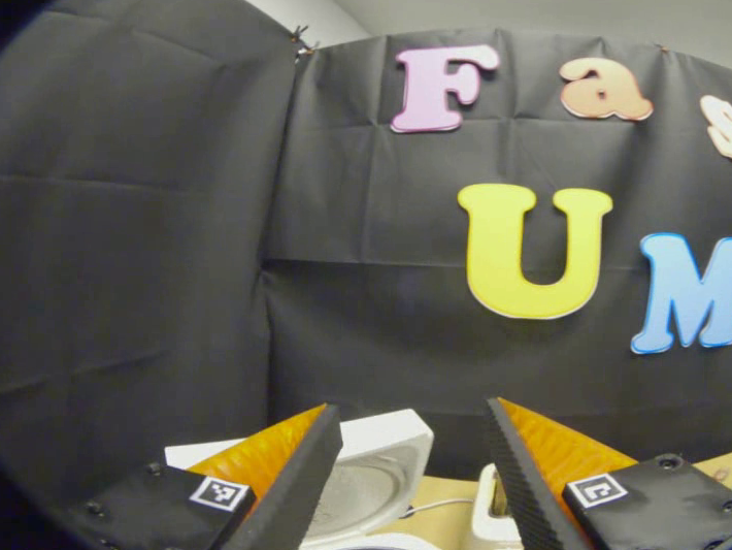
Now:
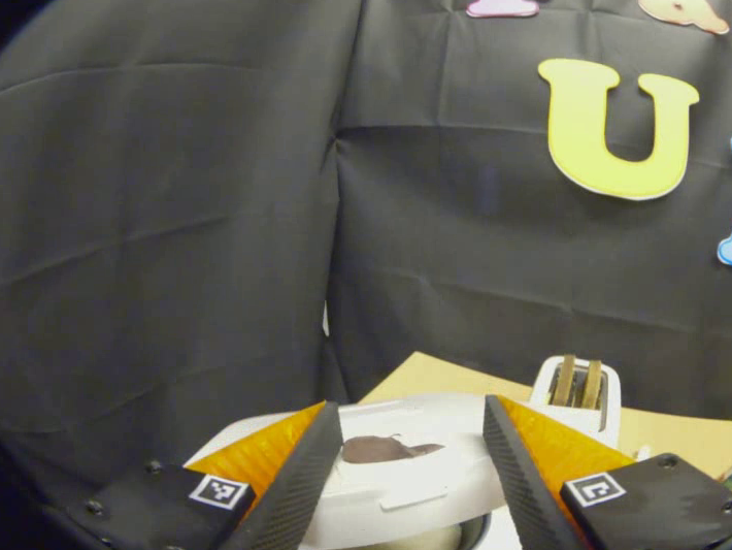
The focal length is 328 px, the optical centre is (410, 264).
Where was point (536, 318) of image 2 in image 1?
[469, 428]
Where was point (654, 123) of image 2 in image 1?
[567, 241]
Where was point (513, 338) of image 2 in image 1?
[451, 446]
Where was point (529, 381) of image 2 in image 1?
[474, 479]
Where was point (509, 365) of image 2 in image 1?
[454, 466]
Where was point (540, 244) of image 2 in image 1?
[465, 365]
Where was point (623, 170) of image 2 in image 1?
[537, 294]
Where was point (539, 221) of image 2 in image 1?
[462, 346]
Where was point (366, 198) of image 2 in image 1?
[296, 328]
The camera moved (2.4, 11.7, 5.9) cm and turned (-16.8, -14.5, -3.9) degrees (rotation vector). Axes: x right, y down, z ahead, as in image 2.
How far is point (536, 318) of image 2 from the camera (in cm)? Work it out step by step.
Same point in image 1: (469, 428)
Lens distortion: too large to triangulate
Depth by eye ≈ 69.8 cm
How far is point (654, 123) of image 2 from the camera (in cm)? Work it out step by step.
Same point in image 1: (567, 241)
Lens distortion: too large to triangulate
Depth by eye ≈ 47.3 cm
